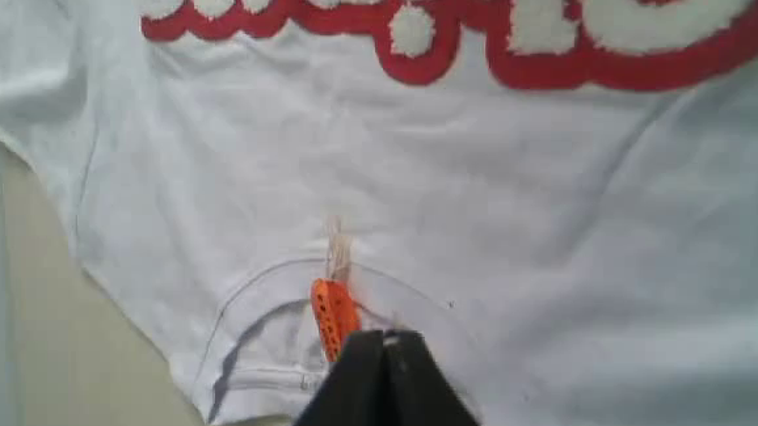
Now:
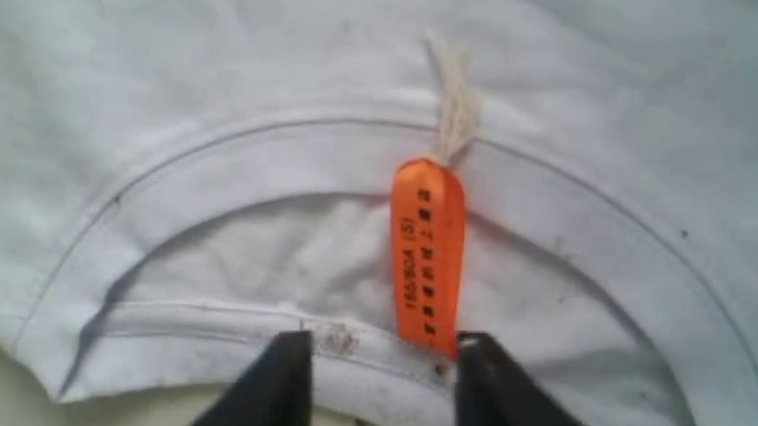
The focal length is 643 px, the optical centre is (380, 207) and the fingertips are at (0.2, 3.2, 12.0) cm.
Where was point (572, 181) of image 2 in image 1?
[394, 280]
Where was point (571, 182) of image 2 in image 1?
[394, 281]
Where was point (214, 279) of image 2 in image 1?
[265, 354]
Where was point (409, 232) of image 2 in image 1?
[320, 319]
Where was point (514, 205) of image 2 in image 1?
[373, 297]
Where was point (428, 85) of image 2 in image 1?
[325, 237]
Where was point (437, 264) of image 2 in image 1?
[336, 334]
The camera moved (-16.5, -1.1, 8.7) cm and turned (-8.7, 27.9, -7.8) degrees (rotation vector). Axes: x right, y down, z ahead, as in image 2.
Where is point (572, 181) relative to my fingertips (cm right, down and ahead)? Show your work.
Same point in image 1: (394, 280)
Lens distortion: small
Without the rotation = (394, 280) rotated by (8.7, -27.9, 7.8) degrees = (54, 161)
Shift in x = 54 - 572 = -518 px
Pixels from centre = 54 - 380 = -326 px
Depth = (focal length * move right - pixels from centre * move ahead) / shift = (643 * (-16.5) - (-326) * 8.7) / (-518) = (-10609.5 - (-2836.2)) / (-518) = -7773.3 / (-518) = 15.0 cm
Right of the camera = (x - centre x) * depth / focal length = (572 - 380) * 15.0 / 643 = 4.5 cm
Down from the camera = (y - centre y) * depth / focal length = (181 - 207) * 15.0 / 643 = -0.6 cm
Offset = (right, down, depth) - fingertips = (4.5, -0.6, 15.0) - (0.2, 3.2, 12.0) = (4.3, -3.8, 3.0) cm
Between the fingers? no
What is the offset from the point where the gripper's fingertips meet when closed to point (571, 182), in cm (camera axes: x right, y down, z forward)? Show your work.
Same point in image 1: (394, 281)
Lens distortion: small
Without the rotation = (394, 281) rotated by (8.7, -27.9, 7.8) degrees = (54, 162)
Shift in x = 54 - 571 = -517 px
Pixels from centre = 54 - 380 = -326 px
Depth = (focal length * move right - pixels from centre * move ahead) / shift = (643 * (-16.5) - (-326) * 8.7) / (-517) = (-10609.5 - (-2836.2)) / (-517) = -7773.3 / (-517) = 15.0 cm
Right of the camera = (x - centre x) * depth / focal length = (571 - 380) * 15.0 / 643 = 4.5 cm
Down from the camera = (y - centre y) * depth / focal length = (182 - 207) * 15.0 / 643 = -0.6 cm
Offset = (right, down, depth) - fingertips = (4.5, -0.6, 15.0) - (0.2, 3.2, 12.0) = (4.3, -3.8, 3.0) cm
Between the fingers? no
